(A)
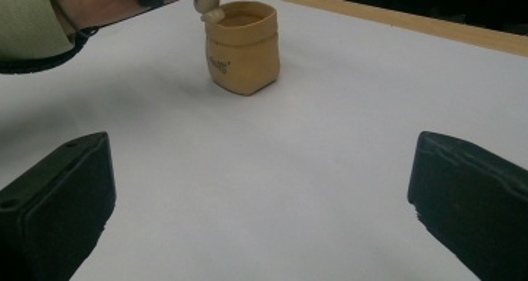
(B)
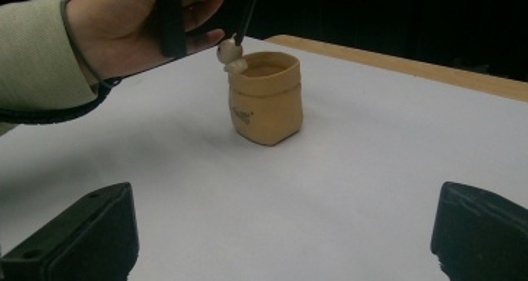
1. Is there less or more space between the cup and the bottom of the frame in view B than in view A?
Less
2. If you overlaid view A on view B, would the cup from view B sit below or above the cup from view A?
Below
